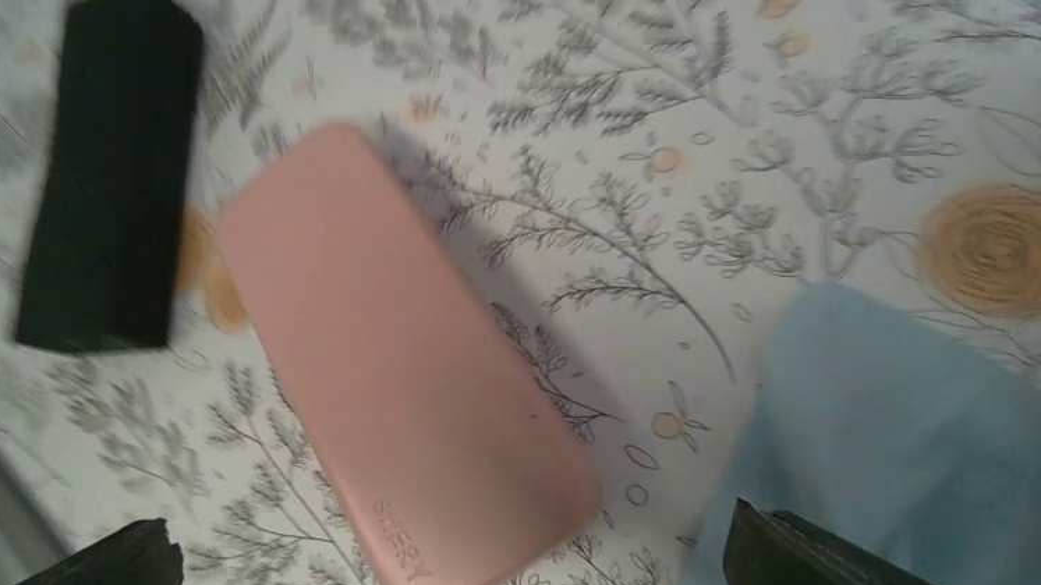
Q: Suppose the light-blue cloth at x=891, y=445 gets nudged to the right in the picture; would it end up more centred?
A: No.
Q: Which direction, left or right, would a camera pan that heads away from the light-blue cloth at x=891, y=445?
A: Left.
